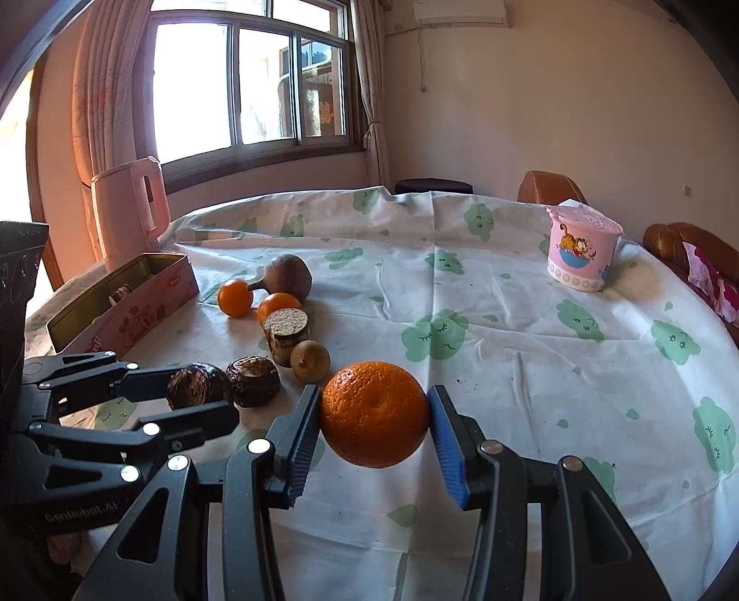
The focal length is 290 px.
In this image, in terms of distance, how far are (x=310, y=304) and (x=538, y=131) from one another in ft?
7.89

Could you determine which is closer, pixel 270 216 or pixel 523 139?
pixel 270 216

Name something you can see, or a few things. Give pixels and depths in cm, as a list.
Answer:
- large orange (375, 414): 9.9 cm

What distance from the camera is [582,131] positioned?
137.9cm

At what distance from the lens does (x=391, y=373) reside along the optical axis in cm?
11.2

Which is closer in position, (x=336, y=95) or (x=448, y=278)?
(x=448, y=278)

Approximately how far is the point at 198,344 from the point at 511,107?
8.281 feet

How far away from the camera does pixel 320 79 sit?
1551mm

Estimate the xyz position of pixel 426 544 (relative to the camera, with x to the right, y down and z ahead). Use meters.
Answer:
(0.023, 0.098, 0.092)

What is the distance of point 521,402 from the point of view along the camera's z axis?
6.11 inches

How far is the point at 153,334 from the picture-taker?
0.23 meters

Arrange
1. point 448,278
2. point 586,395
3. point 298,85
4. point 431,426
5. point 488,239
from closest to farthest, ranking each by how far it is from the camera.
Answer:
1. point 431,426
2. point 586,395
3. point 448,278
4. point 488,239
5. point 298,85

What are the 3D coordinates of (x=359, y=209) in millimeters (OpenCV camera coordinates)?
(-20, -166, 410)

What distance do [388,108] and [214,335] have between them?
8.739 ft

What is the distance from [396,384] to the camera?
0.11 meters

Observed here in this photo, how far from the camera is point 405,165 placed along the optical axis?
2.29 m

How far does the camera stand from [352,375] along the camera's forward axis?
4.39 inches

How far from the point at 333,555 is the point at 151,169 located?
23.52 inches
